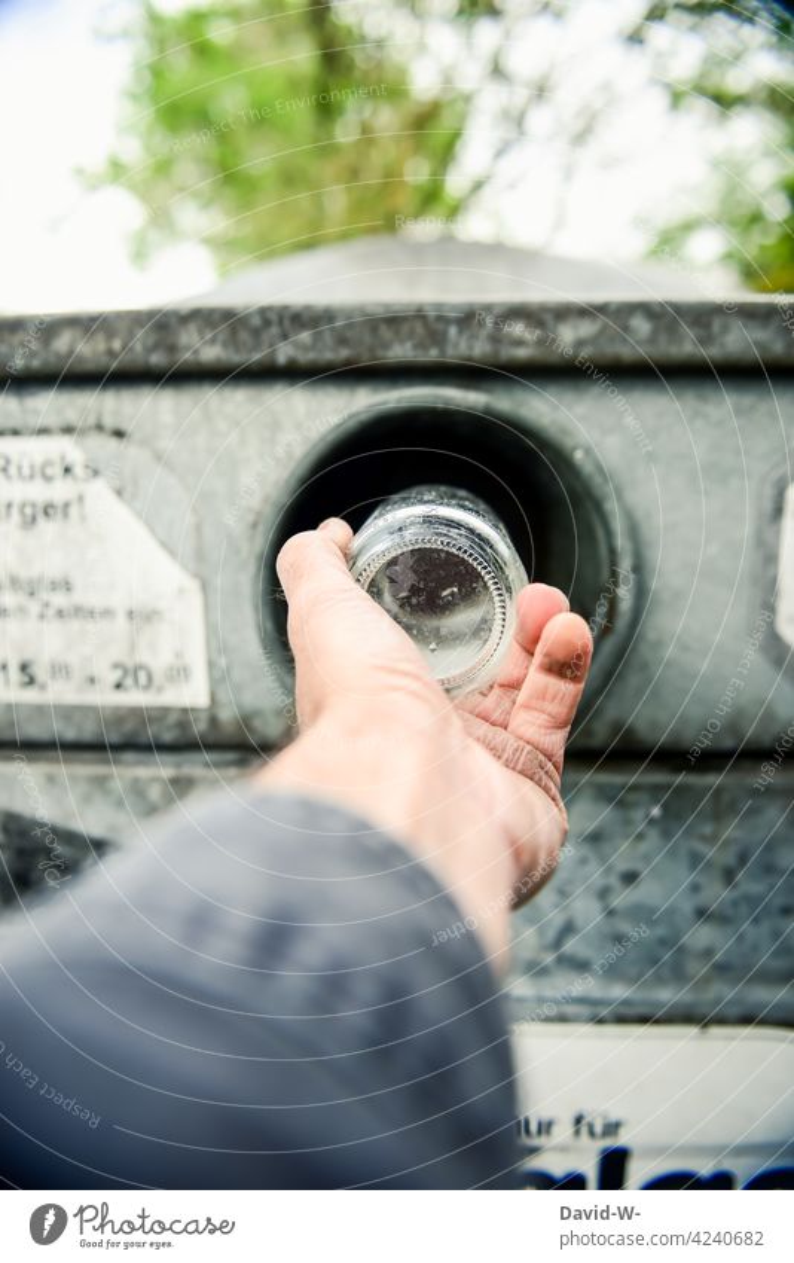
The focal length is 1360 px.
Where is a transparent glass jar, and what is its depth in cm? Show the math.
Location: (443, 579)
Edges: (400, 493), (492, 679)
Size in pixels = √((492 − 400)² + (679 − 493)²) = 208 px
True size ≈ 8.3 cm
Distance = focal length × true size / size in pixels = 1360 × 8.3 / 208 = 54.3 cm
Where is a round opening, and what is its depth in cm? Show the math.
Location: (470, 463)
Edges: (301, 466), (625, 534)
Size in pixels = √((625 − 301)² + (534 − 466)²) = 331 px
True size ≈ 14.4 cm
Distance = focal length × true size / size in pixels = 1360 × 14.4 / 331 = 59.2 cm
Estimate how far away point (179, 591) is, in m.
0.568
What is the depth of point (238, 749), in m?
0.585
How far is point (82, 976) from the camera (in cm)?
37.1
